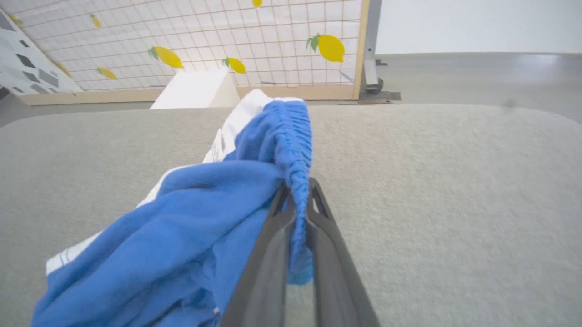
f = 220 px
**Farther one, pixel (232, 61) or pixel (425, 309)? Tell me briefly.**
Pixel (232, 61), I'd say.

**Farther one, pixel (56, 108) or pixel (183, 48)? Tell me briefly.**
Pixel (56, 108), I'd say.

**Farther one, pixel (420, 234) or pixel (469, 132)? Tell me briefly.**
Pixel (469, 132), I'd say.

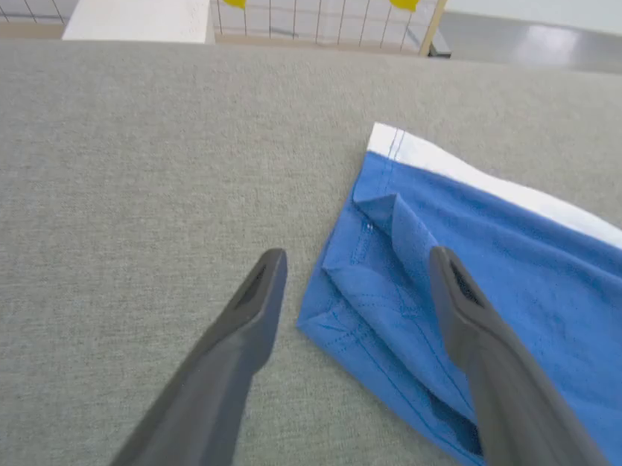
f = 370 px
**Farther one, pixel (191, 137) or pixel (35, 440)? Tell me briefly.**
Pixel (191, 137), I'd say.

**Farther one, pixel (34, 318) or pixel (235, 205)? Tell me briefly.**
Pixel (235, 205), I'd say.

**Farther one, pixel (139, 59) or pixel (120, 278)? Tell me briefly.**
Pixel (139, 59), I'd say.

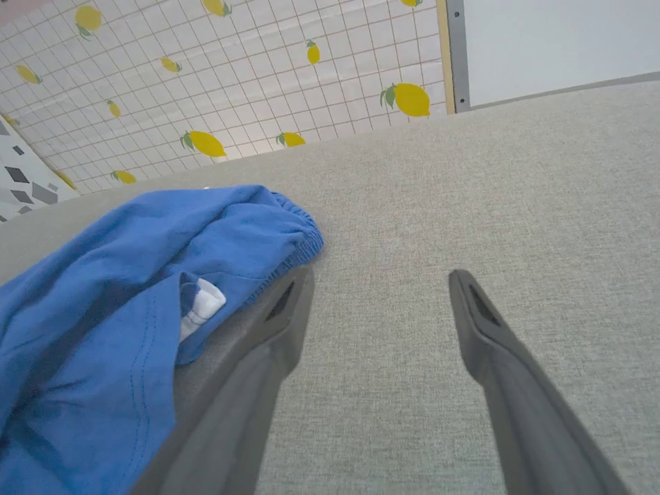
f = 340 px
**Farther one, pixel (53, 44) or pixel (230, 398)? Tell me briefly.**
Pixel (53, 44), I'd say.

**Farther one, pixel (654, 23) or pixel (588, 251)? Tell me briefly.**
Pixel (654, 23), I'd say.

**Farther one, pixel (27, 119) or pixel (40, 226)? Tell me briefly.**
Pixel (27, 119), I'd say.

